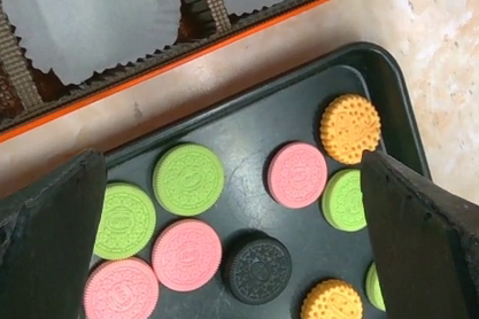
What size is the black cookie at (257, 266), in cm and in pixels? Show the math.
Physical size ≈ 4.5 cm
Edge pixels: (257, 236), (257, 304)
Size in pixels = 304 − 236 = 68 px
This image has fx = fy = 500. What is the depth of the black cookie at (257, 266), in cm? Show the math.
Depth = focal length × physical size ÷ size in pixels = 500 × 4.5 ÷ 68 = 33.1 cm
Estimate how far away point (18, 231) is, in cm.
9.0
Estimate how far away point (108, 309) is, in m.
0.288
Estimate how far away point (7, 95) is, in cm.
25.9
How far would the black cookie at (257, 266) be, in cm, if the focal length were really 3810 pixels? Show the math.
Depth = focal length × physical size ÷ size in pixels = 3810 × 4.5 ÷ 68 = 252.1 cm
